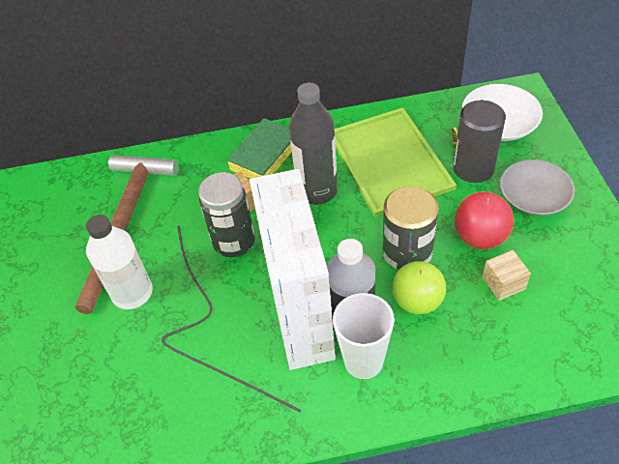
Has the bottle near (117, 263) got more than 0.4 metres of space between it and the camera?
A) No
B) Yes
B)

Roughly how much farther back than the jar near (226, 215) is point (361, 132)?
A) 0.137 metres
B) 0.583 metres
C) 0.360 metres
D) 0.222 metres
D)

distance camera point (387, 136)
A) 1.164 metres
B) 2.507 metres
A)

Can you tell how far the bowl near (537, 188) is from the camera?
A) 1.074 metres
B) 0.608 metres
A)

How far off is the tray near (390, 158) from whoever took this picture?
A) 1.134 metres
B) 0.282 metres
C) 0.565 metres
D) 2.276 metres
A)

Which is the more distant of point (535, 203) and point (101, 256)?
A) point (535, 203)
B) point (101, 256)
A)

